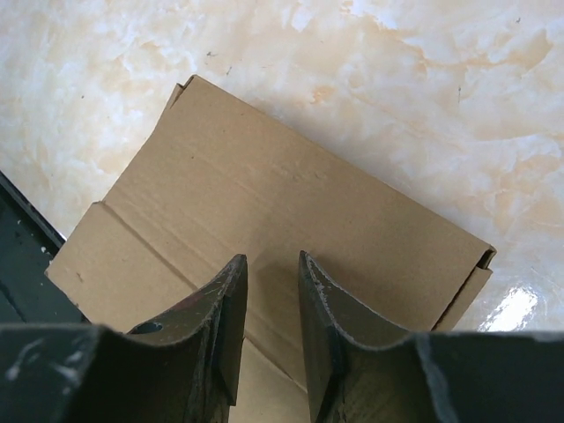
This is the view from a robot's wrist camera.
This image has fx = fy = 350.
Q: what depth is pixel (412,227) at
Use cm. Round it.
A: 14
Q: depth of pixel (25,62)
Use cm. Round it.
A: 34
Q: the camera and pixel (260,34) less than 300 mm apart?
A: yep
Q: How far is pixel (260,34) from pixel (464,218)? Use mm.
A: 179
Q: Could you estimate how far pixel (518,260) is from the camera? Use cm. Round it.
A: 17
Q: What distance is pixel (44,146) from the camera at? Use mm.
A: 319
